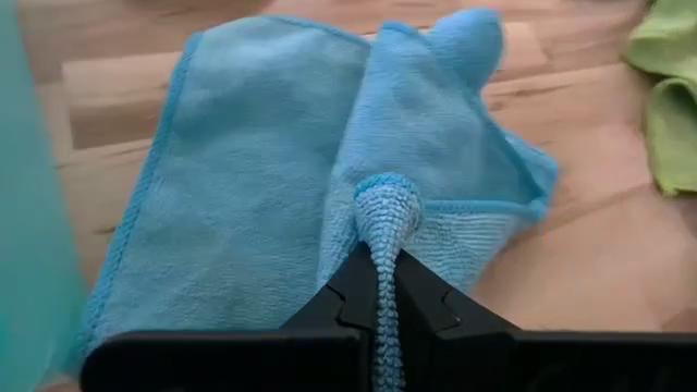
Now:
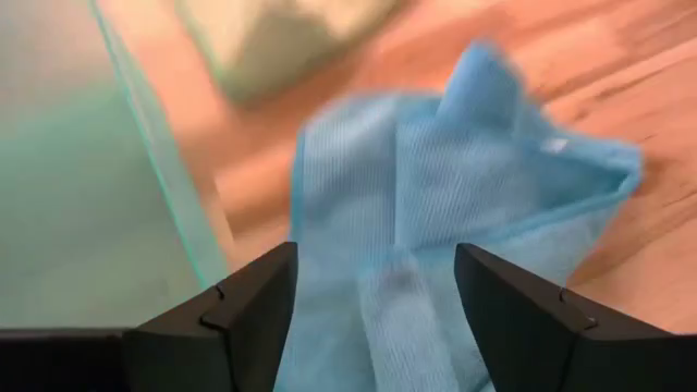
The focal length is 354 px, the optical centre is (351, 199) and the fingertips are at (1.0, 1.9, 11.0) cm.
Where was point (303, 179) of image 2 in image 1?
[183, 87]
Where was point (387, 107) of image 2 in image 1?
[307, 38]
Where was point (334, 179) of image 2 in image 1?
[225, 99]
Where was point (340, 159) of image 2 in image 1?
[239, 78]
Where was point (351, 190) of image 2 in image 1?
[242, 117]
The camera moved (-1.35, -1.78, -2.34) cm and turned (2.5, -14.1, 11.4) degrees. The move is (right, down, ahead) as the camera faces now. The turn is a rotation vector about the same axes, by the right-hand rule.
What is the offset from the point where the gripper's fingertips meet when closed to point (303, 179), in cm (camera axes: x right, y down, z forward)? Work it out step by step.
Same point in image 1: (183, 87)
Lens distortion: small
Without the rotation = (183, 87) rotated by (-2.5, 14.1, -11.4) degrees = (266, 136)
Shift in y = 136 - 179 = -43 px
Pixels from centre = 136 - 199 = -63 px
Depth = (focal length × move down - pixels from centre × move ahead) / shift = (354 × (-1.78) - (-63) × (-2.34)) / (-43) = (-630.12 - 147.42) / (-43) = -777.54 / (-43) = 18.1 cm
Right of the camera = (x - centre x) × depth / focal length = (303 - 351) × 18.1 / 354 = -2.5 cm
Down from the camera = (y - centre y) × depth / focal length = (179 - 199) × 18.1 / 354 = -1.0 cm
Offset = (right, down, depth) - fingertips = (-2.5, -1.0, 18.1) - (1.0, 1.9, 11.0) = (-3.5, -2.9, 7.1) cm
Would the fingertips close on that exact spot? no
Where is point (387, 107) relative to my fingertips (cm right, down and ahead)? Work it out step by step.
Same point in image 1: (307, 38)
Lens distortion: small
Without the rotation = (307, 38) rotated by (-2.5, 14.1, -11.4) degrees = (365, 61)
Shift in y = 61 - 107 = -46 px
Pixels from centre = 61 - 199 = -138 px
Depth = (focal length × move down - pixels from centre × move ahead) / shift = (354 × (-1.78) - (-138) × (-2.34)) / (-46) = (-630.12 - 322.92) / (-46) = -953.04 / (-46) = 20.7 cm
Right of the camera = (x - centre x) × depth / focal length = (387 - 351) × 20.7 / 354 = 2.1 cm
Down from the camera = (y - centre y) × depth / focal length = (107 - 199) × 20.7 / 354 = -5.4 cm
Offset = (right, down, depth) - fingertips = (2.1, -5.4, 20.7) - (1.0, 1.9, 11.0) = (1.1, -7.3, 9.7) cm
Would the fingertips close on that exact spot? no
